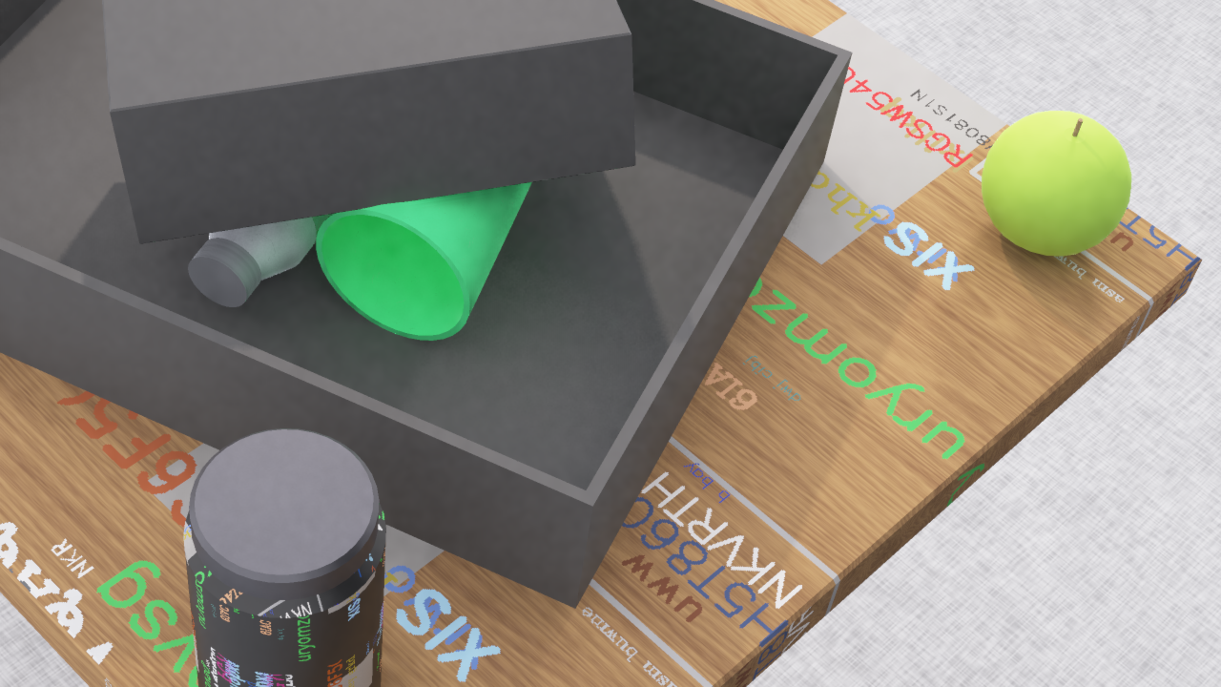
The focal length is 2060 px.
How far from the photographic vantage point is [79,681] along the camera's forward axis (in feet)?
5.563

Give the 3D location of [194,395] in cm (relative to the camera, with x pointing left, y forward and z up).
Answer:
(17.6, 87.0, -2.2)

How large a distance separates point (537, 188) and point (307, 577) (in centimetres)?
34.6

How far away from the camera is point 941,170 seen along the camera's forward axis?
1.048 m

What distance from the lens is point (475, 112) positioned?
0.868 metres

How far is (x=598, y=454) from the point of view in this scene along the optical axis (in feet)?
2.979

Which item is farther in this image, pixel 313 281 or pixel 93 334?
pixel 313 281

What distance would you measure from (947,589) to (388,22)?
3.629 feet

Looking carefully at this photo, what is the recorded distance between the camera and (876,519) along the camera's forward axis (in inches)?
35.63

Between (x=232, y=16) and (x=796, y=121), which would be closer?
(x=232, y=16)

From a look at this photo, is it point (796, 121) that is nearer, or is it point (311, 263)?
point (311, 263)

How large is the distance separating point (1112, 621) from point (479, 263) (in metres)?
1.100

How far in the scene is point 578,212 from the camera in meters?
1.000

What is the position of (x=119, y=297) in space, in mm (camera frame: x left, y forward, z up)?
(201, 844, 19)

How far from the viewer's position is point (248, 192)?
34.18 inches

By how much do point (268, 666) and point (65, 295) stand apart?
207 mm

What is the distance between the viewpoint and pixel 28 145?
3.248 ft
